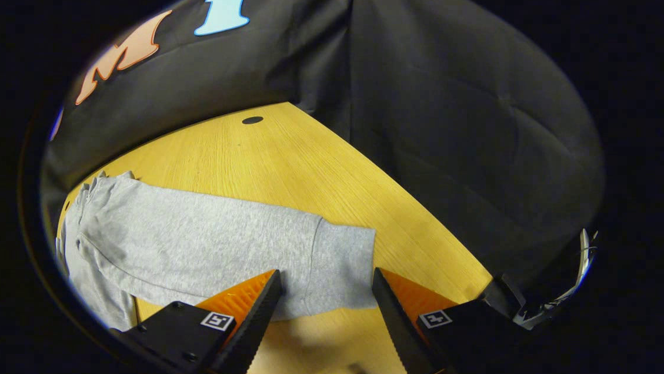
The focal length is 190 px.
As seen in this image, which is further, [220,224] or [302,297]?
[220,224]

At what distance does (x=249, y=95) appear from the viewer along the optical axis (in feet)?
1.82

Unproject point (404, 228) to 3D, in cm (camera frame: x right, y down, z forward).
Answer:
(8.8, 5.6, 21.3)

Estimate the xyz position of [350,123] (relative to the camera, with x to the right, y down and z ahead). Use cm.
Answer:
(9.6, -36.5, 90.4)

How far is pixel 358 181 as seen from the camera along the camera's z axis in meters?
0.28

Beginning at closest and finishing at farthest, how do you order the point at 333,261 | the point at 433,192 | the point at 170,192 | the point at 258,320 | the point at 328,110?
1. the point at 258,320
2. the point at 333,261
3. the point at 170,192
4. the point at 433,192
5. the point at 328,110

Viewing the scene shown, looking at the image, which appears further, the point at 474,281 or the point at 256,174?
the point at 256,174

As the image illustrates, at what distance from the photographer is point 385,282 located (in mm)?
118

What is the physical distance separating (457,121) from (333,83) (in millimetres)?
574

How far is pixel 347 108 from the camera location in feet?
2.83

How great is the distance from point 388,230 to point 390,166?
0.64 meters

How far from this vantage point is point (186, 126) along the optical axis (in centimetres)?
47.3

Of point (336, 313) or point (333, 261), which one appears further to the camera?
point (333, 261)

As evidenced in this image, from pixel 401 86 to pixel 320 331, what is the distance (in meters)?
0.79

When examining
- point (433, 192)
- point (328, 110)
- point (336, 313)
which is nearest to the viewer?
point (336, 313)

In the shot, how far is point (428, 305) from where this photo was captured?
0.08 meters

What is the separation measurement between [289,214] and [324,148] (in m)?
0.20

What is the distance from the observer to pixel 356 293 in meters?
0.14

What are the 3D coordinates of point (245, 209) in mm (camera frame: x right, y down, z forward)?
(-107, 31, 214)

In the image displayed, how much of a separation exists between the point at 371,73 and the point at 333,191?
707 millimetres

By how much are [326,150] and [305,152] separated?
0.131 ft

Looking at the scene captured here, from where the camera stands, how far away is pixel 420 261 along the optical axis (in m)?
0.18

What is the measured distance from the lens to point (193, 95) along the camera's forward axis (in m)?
0.41
